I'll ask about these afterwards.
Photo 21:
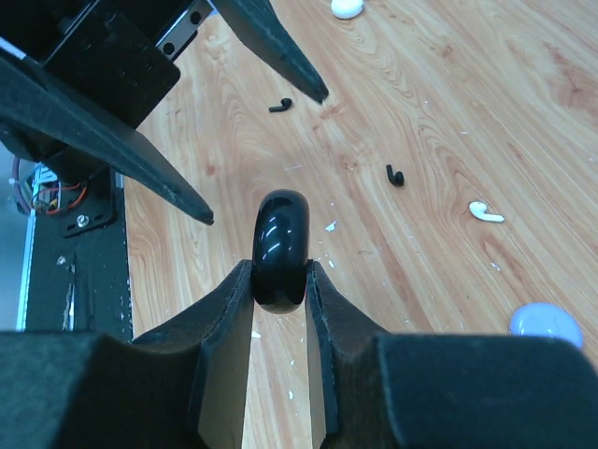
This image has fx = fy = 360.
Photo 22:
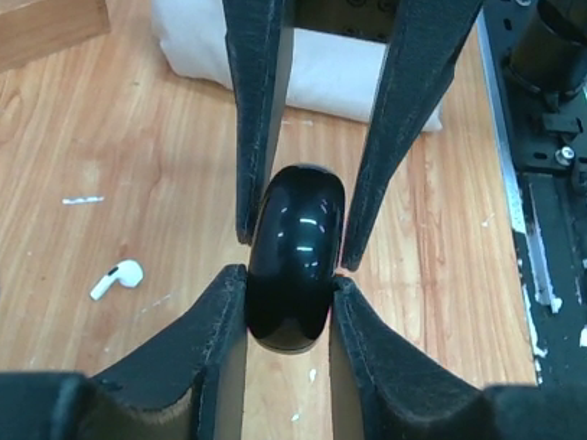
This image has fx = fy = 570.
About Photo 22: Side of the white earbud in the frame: left.
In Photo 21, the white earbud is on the right.
